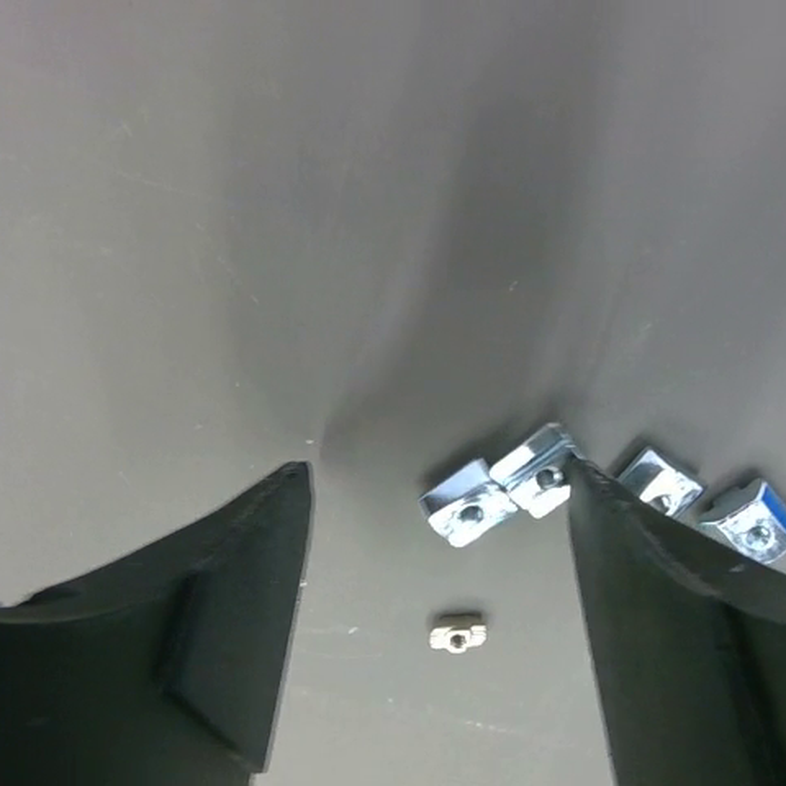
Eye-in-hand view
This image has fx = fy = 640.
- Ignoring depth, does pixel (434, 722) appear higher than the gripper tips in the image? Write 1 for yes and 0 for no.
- 0
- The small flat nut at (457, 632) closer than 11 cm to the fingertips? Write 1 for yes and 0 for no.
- 1
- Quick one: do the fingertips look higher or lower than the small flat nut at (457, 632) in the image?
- higher
